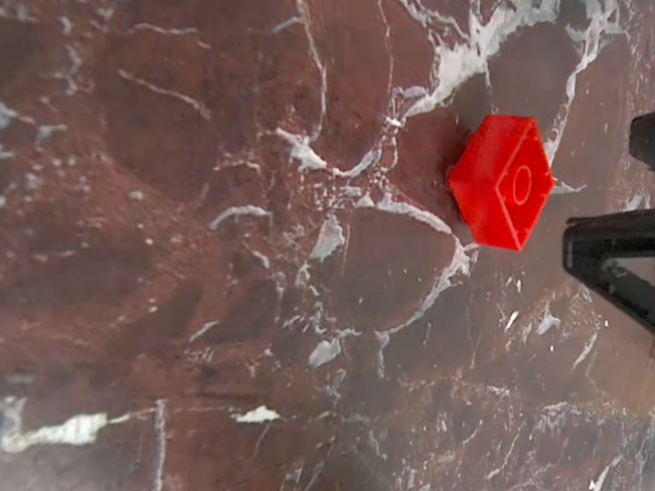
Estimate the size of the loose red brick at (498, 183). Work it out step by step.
True span: about 4.4 cm
Opposite edges: (472, 236), (531, 118)
Apparent span = sqrt((531 - 472)^2 + (236 - 118)^2) = 132 px
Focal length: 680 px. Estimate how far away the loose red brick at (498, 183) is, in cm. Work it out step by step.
Distance from the camera = focal length * true span / apparent span = 680 * 4.4 / 132 = 22.7 cm
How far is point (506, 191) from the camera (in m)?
0.230
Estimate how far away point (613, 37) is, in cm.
33.8
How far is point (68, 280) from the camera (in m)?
0.135
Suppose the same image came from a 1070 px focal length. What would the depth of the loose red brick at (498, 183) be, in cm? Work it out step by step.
Distance from the camera = focal length * true span / apparent span = 1070 * 4.4 / 132 = 35.7 cm
